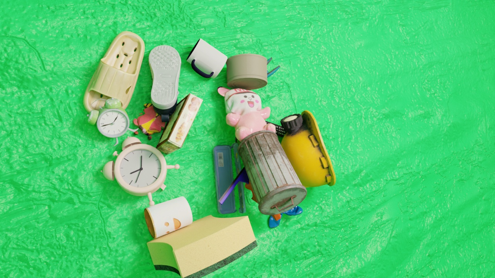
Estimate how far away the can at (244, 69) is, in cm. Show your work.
Endpoints: (226, 71), (267, 71)
Physical span: about 12.5 cm
Apparent span = 267 - 226 = 41 px
Focal length: about 350 px
Distance from the camera = focal length * physical span / apparent span = 350 * 12.5 / 41 = 106.7 cm
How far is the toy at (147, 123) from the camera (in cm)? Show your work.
Endpoints: (143, 104), (164, 126)
Physical span: about 8.4 cm
Apparent span = sqrt((164 - 143)^2 + (126 - 104)^2) = 30 px
Distance from the camera = focal length * physical span / apparent span = 350 * 8.4 / 30 = 98.0 cm
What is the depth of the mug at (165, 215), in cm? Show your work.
Endpoints: (146, 225), (190, 208)
Physical span: about 12.5 cm
Apparent span = sqrt((190 - 146)^2 + (225 - 208)^2) = 47 px
Distance from the camera = focal length * physical span / apparent span = 350 * 12.5 / 47 = 93.1 cm
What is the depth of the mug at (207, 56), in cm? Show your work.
Endpoints: (191, 50), (220, 71)
Physical span: about 10.6 cm
Apparent span = sqrt((220 - 191)^2 + (71 - 50)^2) = 36 px
Distance from the camera = focal length * physical span / apparent span = 350 * 10.6 / 36 = 103.1 cm
